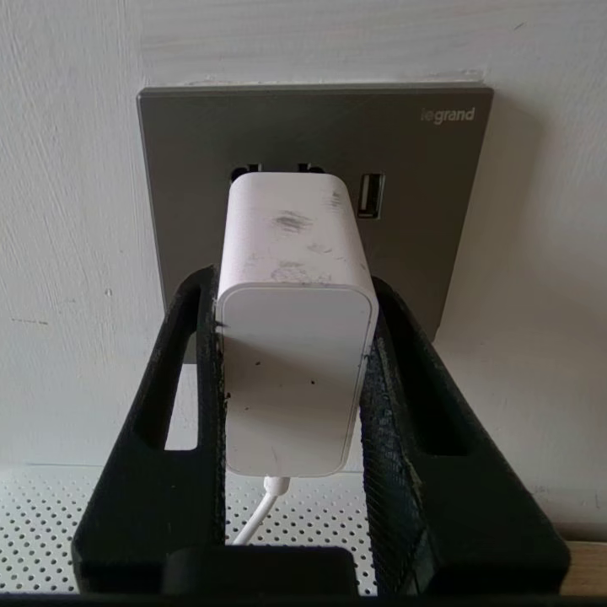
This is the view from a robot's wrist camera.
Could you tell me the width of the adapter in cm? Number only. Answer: 2.9
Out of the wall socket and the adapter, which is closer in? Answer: adapter
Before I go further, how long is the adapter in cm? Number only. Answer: 7.1
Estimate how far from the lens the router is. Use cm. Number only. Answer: 20.2
